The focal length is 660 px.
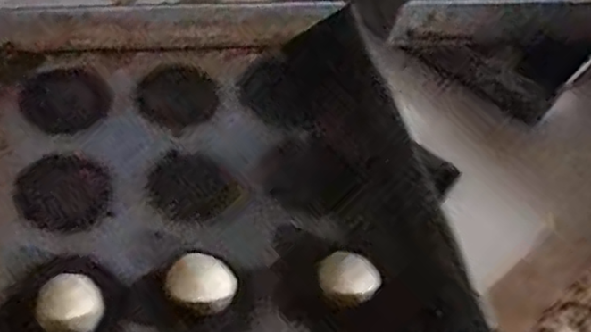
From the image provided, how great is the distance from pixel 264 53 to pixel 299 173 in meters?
0.16

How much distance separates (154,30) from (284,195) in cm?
24.7

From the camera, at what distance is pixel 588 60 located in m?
0.85

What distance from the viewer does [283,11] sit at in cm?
74.3

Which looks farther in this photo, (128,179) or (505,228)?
(505,228)

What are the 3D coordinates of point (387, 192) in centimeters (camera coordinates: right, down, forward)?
(8.2, 2.3, 63.8)

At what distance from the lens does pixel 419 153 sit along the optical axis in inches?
25.53

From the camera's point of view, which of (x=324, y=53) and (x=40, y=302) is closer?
(x=40, y=302)

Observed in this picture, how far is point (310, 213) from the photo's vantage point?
63.8 centimetres

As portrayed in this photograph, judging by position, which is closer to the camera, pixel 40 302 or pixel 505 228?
pixel 40 302

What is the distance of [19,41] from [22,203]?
0.21 metres

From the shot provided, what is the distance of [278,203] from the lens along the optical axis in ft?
2.10

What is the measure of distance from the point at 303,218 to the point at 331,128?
0.322 ft

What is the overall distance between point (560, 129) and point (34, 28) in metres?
0.65

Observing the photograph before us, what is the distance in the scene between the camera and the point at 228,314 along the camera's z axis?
1.885 ft

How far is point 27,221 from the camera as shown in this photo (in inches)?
22.17

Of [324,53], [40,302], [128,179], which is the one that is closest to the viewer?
[40,302]

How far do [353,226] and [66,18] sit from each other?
15.38 inches

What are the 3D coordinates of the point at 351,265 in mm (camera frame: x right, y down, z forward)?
(43, 83, 578)

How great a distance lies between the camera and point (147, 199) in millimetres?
618

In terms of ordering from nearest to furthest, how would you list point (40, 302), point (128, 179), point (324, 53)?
point (40, 302) < point (128, 179) < point (324, 53)

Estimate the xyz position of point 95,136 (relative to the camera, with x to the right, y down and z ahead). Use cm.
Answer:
(-20.3, -3.0, 64.5)

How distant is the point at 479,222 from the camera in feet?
2.45
